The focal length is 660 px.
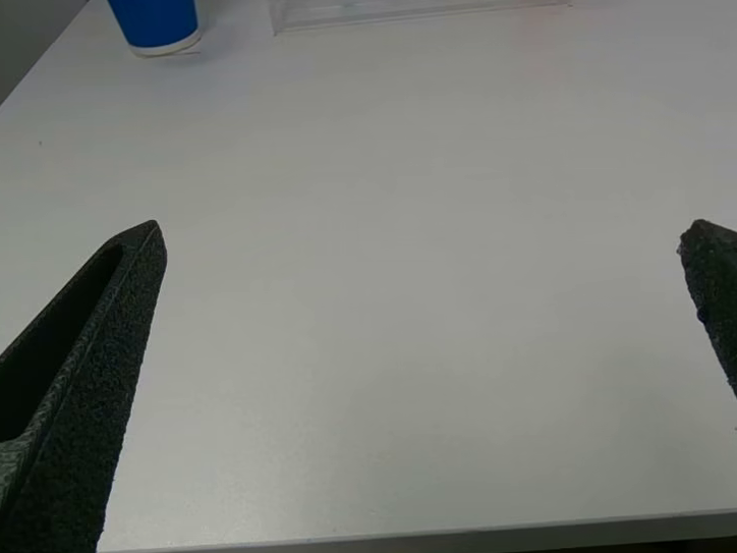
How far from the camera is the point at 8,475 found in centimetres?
7.2

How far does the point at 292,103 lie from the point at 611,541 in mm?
331

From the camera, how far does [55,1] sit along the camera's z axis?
72.9cm

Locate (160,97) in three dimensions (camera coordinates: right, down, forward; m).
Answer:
(-0.151, -0.130, 0.473)

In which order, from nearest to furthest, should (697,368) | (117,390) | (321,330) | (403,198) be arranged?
(117,390) < (697,368) < (321,330) < (403,198)

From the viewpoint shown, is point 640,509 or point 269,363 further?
point 269,363

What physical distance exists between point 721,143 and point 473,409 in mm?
223

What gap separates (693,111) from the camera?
384 millimetres

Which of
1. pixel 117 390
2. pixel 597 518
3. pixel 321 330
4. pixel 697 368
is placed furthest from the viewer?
pixel 321 330

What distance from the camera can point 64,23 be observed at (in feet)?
2.45

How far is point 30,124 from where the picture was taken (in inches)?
18.33

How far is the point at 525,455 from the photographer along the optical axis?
0.786 ft

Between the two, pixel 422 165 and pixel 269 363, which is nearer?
pixel 269 363

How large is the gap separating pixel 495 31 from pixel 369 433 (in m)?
0.35

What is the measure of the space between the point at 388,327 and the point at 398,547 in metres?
0.09

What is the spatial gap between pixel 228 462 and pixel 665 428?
163 millimetres

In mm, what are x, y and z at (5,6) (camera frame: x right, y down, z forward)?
(-413, -307, 736)

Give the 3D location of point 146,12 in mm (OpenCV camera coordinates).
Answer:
(-170, -202, 497)

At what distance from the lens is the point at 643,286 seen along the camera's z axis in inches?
11.39

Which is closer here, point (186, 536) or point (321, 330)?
point (186, 536)

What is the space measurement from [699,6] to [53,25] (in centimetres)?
67.4

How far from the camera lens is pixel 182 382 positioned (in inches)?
11.07

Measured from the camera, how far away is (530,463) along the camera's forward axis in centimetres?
23.7
